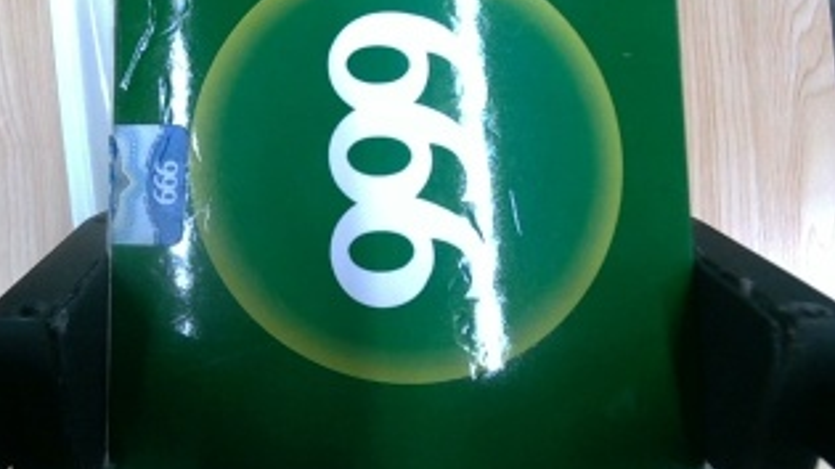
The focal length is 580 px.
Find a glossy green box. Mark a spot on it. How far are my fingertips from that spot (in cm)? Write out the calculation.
Where the fingertips would meet: at (383, 234), depth ~ 11.2 cm
Glossy green box: at (404, 215), depth ~ 7.5 cm
Ahead = object depth - fingertip depth = 7.5 - 11.2 = -3.7 cm
Right of the fingertips ~ 0.0 cm
Down from the fingertips ~ -0.5 cm
Total distance = sqrt(ahead**2 + right**2 + down**2) = sqrt((-3.7)**2 + 0.0**2 + (-0.5)**2) = 3.7 cm
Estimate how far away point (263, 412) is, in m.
0.075
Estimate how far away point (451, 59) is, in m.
0.076
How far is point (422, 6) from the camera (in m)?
0.076
